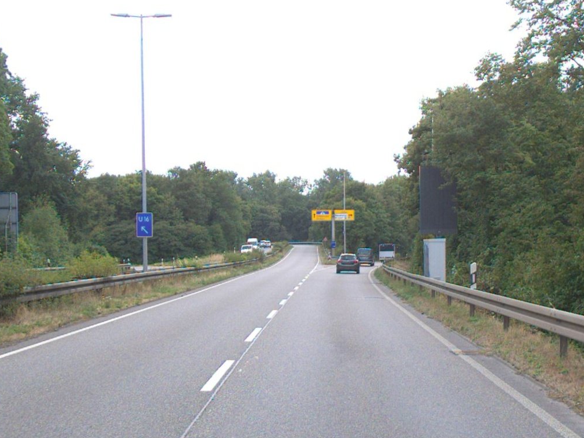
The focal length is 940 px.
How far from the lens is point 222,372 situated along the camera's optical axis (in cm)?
1186

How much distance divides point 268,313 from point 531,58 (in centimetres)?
1981

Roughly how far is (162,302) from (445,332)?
1221 cm

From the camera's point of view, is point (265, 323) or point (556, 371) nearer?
point (556, 371)

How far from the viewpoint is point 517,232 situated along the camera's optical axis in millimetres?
32264

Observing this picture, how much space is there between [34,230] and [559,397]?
63943 mm

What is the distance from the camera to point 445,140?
126 ft

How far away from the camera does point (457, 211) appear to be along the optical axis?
40457mm

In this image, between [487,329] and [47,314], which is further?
[47,314]

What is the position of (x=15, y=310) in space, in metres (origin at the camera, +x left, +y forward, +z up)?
(5.53, 19.15, -1.76)

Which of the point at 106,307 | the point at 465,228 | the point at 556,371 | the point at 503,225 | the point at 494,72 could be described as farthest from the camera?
the point at 465,228

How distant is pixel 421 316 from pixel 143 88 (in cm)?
1855

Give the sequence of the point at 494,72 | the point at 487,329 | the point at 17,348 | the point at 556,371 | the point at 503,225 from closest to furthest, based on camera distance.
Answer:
the point at 556,371 < the point at 17,348 < the point at 487,329 < the point at 503,225 < the point at 494,72

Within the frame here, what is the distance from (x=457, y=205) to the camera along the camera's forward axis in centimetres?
4209

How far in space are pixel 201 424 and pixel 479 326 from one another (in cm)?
1022

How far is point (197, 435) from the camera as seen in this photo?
7827 millimetres

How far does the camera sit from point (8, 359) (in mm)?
13113

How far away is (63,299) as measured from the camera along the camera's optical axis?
22525 mm

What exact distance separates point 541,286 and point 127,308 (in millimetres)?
11266

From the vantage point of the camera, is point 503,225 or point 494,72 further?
point 494,72

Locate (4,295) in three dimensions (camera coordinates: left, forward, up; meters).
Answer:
(5.51, 18.36, -1.41)

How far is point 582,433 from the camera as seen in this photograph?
784 centimetres

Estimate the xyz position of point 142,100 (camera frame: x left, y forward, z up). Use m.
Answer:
(5.77, 36.99, 4.35)
